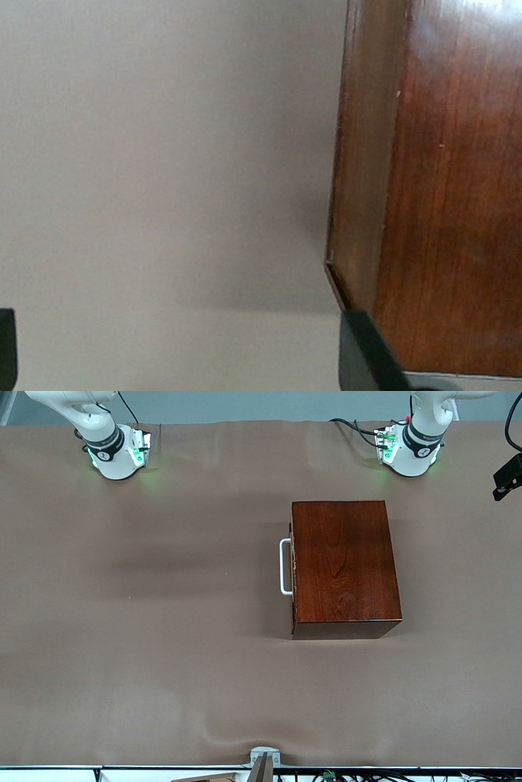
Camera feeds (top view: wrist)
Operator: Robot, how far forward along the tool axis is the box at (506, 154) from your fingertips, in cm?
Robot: 25.6 centimetres
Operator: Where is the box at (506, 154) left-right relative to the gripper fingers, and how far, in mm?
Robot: right 234 millimetres
